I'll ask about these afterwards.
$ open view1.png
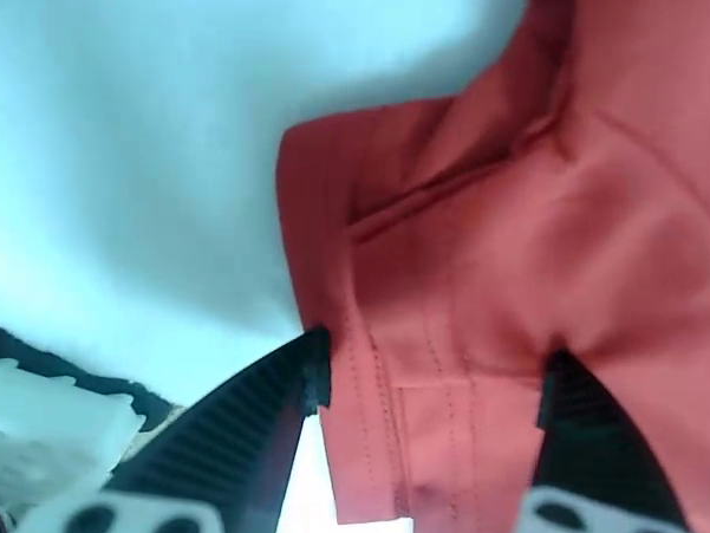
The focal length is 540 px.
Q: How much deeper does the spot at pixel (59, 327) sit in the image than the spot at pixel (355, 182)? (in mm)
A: 22
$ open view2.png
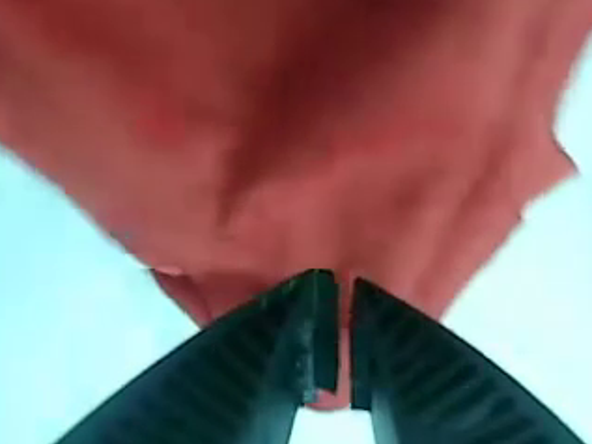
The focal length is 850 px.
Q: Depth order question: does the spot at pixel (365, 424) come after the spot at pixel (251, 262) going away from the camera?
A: yes
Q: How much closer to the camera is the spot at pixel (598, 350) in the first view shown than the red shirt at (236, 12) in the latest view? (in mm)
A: 36
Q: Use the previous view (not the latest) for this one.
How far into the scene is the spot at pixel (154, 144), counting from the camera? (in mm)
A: 98
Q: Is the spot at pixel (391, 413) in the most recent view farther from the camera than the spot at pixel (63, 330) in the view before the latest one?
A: no
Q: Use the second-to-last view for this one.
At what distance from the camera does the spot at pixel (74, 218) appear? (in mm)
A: 110
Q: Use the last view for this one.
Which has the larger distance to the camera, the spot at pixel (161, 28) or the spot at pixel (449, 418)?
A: spot at pixel (161, 28)
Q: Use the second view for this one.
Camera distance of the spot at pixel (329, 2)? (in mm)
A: 163
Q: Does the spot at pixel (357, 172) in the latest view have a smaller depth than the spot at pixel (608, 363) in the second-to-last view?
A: no
